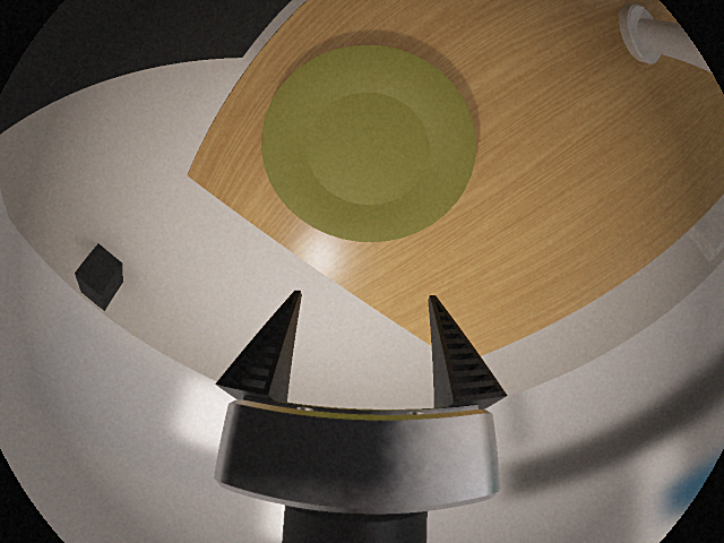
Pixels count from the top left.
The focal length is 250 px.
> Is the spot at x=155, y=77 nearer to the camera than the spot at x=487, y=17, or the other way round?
The spot at x=487, y=17 is nearer.
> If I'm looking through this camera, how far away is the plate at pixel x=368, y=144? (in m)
Depth: 0.260 m.
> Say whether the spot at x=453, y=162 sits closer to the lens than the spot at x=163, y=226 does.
yep
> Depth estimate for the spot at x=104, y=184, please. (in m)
The depth is 0.976 m.
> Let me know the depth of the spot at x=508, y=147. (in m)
That's 0.245 m.
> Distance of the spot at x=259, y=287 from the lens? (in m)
Depth: 1.606 m.
